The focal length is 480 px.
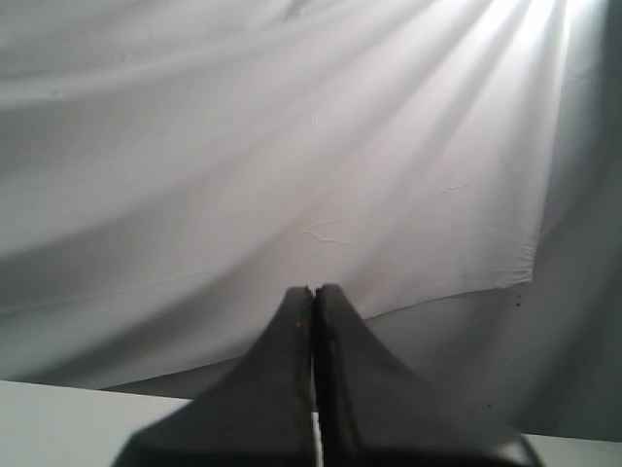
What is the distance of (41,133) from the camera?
2.798 ft

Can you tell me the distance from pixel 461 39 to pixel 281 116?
1.300 ft

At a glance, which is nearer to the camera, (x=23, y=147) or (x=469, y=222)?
(x=23, y=147)

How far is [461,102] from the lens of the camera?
0.98 meters

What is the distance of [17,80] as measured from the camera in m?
0.83

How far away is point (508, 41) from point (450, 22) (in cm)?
13.5

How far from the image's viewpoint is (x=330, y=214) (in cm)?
97.6

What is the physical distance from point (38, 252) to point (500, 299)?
0.95 meters

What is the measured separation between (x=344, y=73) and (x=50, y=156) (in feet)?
1.84

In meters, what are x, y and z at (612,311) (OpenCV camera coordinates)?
(0.705, 0.232, 1.124)

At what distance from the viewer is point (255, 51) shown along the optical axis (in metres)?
0.89

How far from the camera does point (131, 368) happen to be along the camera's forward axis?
971 mm

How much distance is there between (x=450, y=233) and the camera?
1025 millimetres

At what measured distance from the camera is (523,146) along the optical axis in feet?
3.36

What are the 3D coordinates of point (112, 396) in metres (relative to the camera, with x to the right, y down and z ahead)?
(-0.283, 0.265, 0.695)

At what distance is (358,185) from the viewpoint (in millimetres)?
973

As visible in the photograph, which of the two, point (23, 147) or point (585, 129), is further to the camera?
point (585, 129)

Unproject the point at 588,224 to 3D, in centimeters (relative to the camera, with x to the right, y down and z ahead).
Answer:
(62.4, 2.8, 108.1)

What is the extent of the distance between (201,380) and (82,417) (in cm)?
38.8

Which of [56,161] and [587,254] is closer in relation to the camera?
[56,161]

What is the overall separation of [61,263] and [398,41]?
770mm
